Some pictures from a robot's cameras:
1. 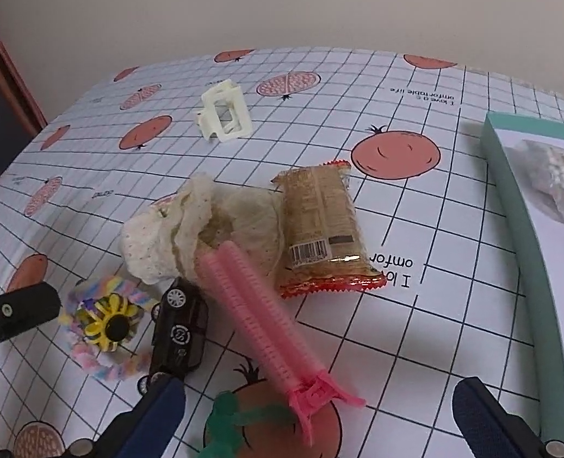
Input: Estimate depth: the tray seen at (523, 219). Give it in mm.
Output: 156
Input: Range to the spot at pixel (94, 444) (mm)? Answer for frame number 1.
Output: 61
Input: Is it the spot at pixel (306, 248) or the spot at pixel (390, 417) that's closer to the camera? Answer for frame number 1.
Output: spot at pixel (390, 417)
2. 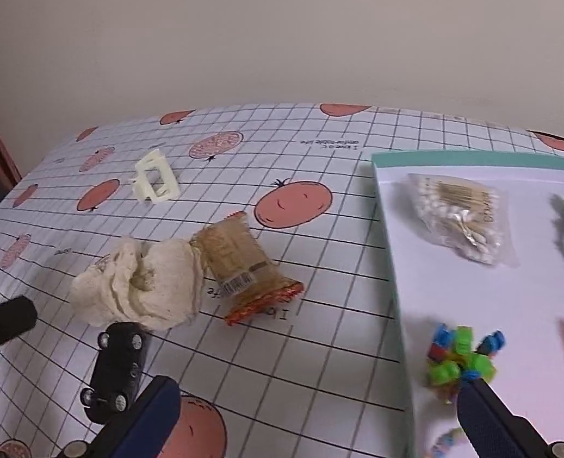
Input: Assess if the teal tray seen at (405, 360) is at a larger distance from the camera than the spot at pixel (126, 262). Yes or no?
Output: No.
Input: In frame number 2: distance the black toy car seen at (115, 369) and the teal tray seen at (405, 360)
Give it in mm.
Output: 174
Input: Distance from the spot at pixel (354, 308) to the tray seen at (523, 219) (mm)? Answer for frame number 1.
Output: 112
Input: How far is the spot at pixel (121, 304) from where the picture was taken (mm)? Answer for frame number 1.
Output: 177
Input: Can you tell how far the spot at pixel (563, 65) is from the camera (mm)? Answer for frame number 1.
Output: 271
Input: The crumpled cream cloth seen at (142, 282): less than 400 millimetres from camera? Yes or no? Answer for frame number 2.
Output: Yes.
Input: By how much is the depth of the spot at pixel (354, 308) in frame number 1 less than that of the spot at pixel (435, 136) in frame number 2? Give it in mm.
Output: 173
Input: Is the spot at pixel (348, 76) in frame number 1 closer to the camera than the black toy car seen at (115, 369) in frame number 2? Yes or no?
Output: No.
